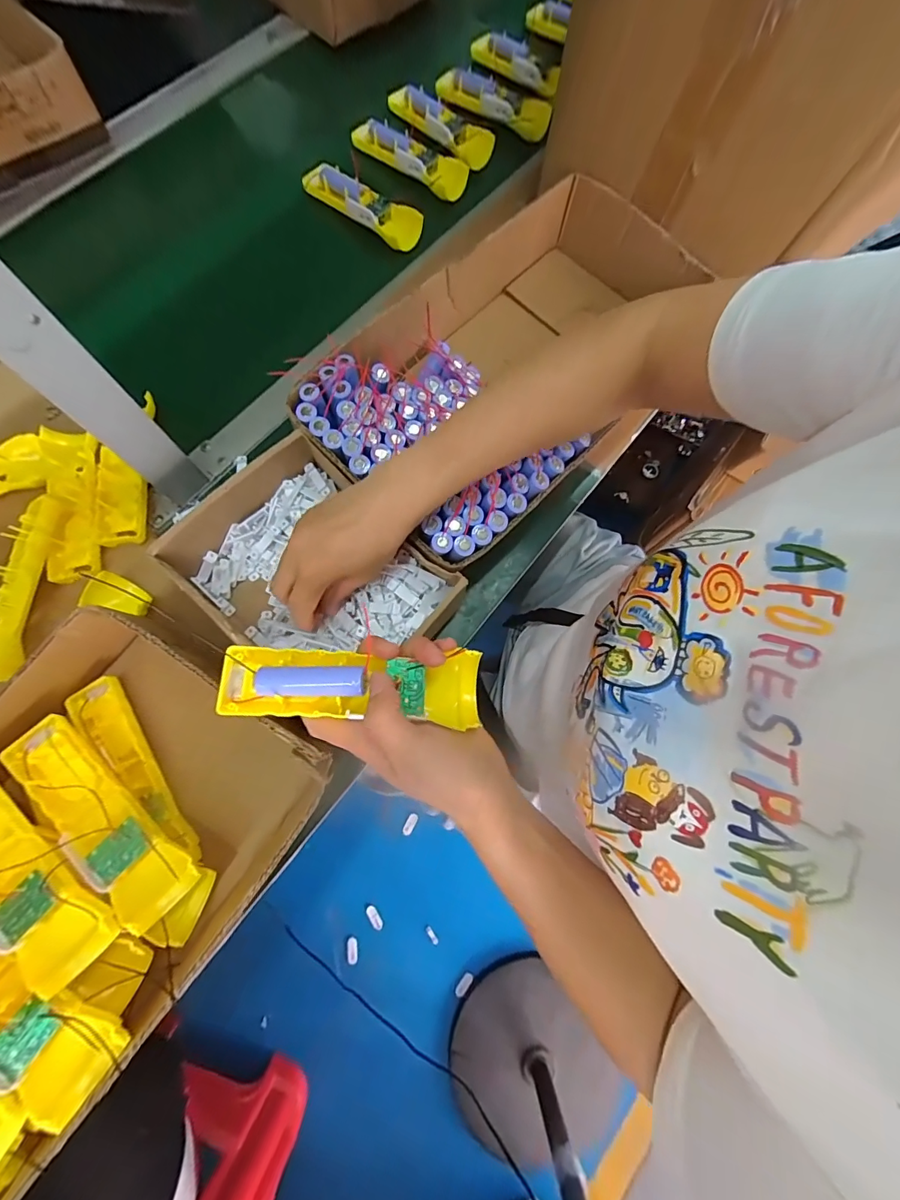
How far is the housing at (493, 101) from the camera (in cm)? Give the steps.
Endpoints: (439, 76), (548, 128)
Physical size ~ 15.4 cm
Size in the image = sqrt((548 - 439)**2 + (128 - 76)**2) = 121 px
Focal length ~ 440 px
Depth = focal length * physical size / size in the image = 440 * 15.4 / 121 = 56.0 cm
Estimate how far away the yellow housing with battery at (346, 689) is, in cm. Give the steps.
Endpoints: (218, 687), (477, 691)
Physical size ~ 16.5 cm
Size in the image = sqrt((477 - 218)**2 + (691 - 687)**2) = 259 px
Depth = focal length * physical size / size in the image = 440 * 16.5 / 259 = 28.0 cm
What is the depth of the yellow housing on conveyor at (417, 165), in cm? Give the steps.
Endpoints: (359, 125), (465, 189)
Physical size ~ 15.2 cm
Size in the image = sqrt((465 - 359)**2 + (189 - 125)**2) = 124 px
Depth = focal length * physical size / size in the image = 440 * 15.2 / 124 = 53.9 cm
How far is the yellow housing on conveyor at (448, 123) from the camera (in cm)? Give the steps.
Endpoints: (392, 92), (489, 162)
Physical size ~ 15.1 cm
Size in the image = sqrt((489 - 392)**2 + (162 - 92)**2) = 120 px
Depth = focal length * physical size / size in the image = 440 * 15.1 / 120 = 55.4 cm
